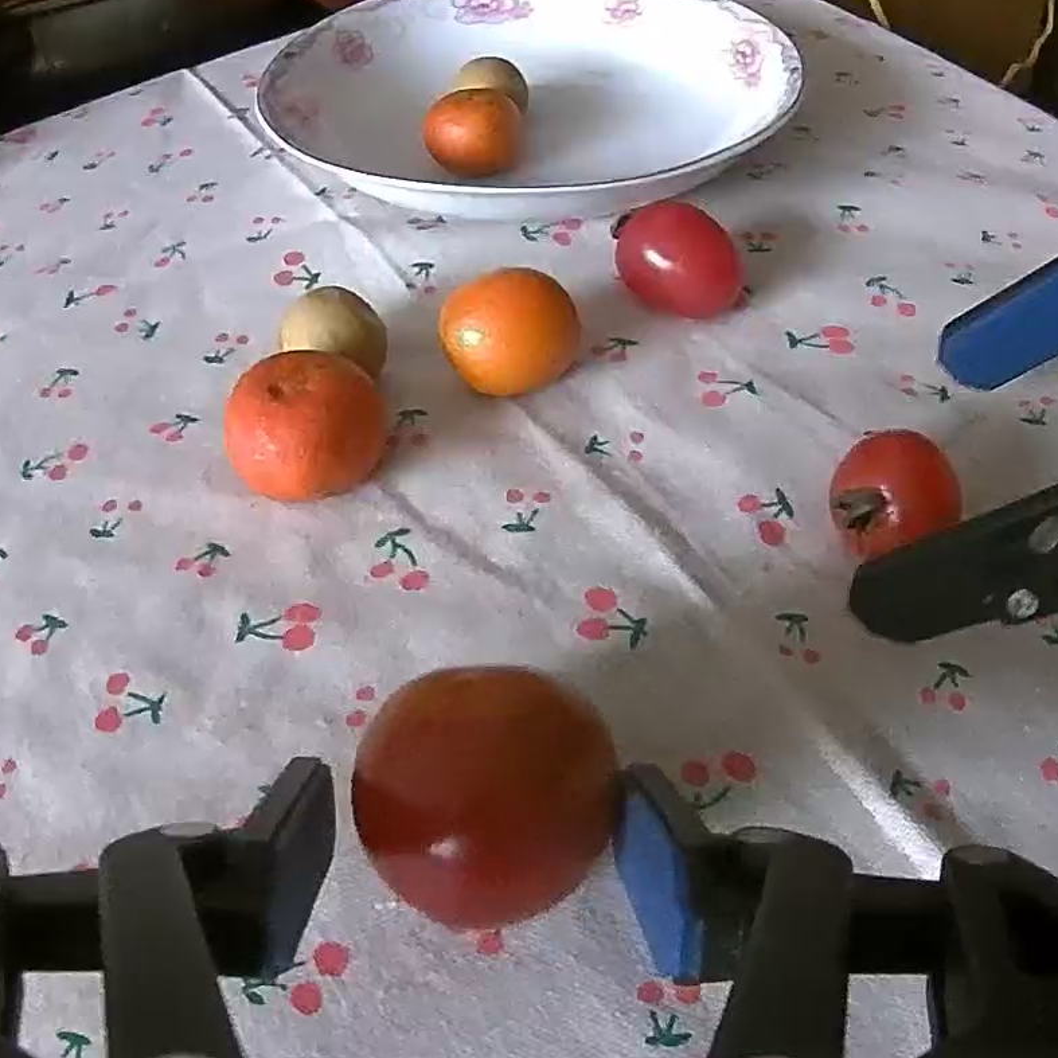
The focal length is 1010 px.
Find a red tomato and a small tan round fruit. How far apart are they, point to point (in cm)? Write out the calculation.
Red tomato: at (676, 258), depth ≈ 24.6 cm
Small tan round fruit: at (332, 319), depth ≈ 23.9 cm
Offset in the image plane ≈ 8.8 cm
Depth offset = 24.6 - 23.9 = 0.7 cm
Distance = √(offset in the image plane² + depth offset²) = √(8.8² + 0.7²) = 8.8 cm
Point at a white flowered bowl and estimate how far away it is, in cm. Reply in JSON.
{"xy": [654, 82], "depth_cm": 33.9}
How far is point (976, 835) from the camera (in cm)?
16.0
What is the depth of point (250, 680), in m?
0.196
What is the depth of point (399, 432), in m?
0.240
